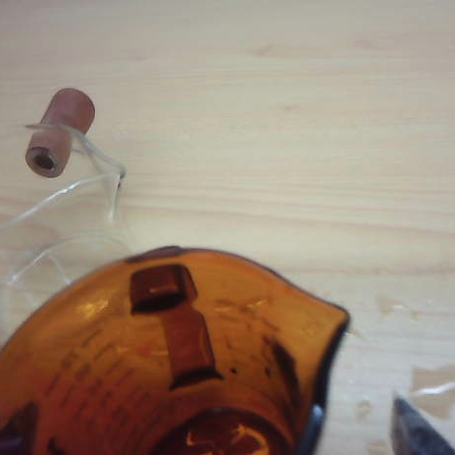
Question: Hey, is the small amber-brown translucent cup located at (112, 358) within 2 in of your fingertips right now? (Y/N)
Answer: Y.

